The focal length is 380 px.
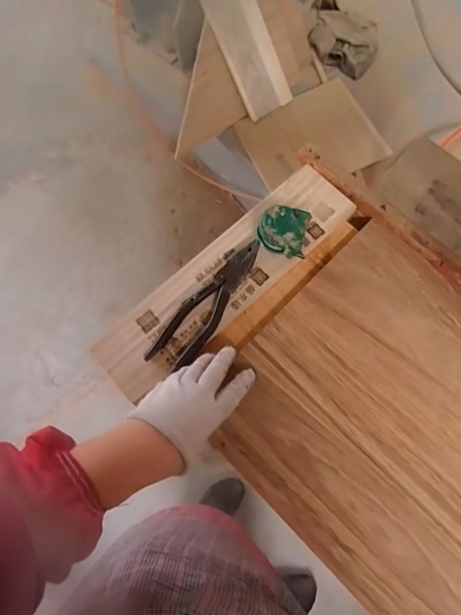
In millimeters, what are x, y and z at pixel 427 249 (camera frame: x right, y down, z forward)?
(239, -70, 467)

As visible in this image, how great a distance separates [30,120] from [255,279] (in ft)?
3.884

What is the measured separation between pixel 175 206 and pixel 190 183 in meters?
0.097

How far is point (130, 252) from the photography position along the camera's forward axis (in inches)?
50.95

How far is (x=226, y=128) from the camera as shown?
1141 mm

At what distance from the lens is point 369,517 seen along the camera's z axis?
1.307 ft

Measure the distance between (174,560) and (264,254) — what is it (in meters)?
0.374

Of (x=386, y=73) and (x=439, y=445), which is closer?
(x=439, y=445)

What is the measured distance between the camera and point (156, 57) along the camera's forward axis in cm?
117.5

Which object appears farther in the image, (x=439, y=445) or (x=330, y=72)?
(x=330, y=72)

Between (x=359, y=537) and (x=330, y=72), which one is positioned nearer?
(x=359, y=537)

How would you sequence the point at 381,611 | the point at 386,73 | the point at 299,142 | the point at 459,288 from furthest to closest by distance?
1. the point at 386,73
2. the point at 299,142
3. the point at 459,288
4. the point at 381,611

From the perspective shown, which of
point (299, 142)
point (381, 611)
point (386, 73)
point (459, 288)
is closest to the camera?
point (381, 611)

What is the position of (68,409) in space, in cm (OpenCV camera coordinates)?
(-52.7, 33.2, 125.5)

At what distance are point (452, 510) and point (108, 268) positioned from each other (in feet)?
3.746

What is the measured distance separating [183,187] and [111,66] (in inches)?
16.88

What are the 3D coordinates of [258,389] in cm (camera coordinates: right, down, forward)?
(3.2, 9.3, 44.0)

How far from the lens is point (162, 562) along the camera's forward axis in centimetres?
43.1

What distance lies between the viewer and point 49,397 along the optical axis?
124.3 centimetres

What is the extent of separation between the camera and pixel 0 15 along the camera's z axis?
4.194 feet

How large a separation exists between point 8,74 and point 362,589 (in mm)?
1635

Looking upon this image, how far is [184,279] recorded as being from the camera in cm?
47.4

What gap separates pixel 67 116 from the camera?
4.084ft
